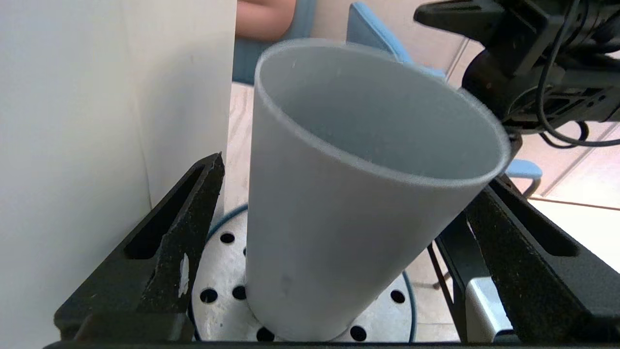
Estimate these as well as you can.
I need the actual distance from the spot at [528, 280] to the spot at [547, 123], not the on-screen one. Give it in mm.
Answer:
301
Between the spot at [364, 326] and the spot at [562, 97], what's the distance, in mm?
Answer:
316
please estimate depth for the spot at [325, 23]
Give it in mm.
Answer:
979
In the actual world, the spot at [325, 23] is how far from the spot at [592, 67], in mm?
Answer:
809
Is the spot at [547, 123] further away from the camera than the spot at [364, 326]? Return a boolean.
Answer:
true
